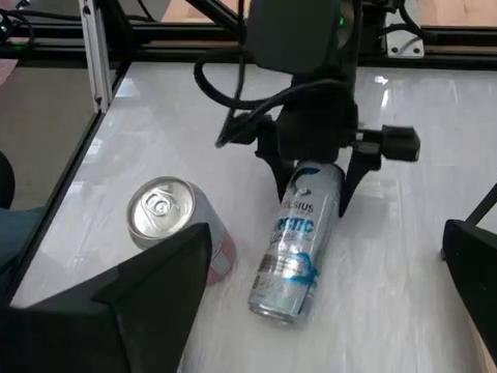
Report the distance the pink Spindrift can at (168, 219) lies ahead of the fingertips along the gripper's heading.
5.2 in.
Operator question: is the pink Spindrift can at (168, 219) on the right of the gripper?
No.
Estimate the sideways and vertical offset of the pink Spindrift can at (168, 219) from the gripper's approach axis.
4.2 in left, 2.2 in down.
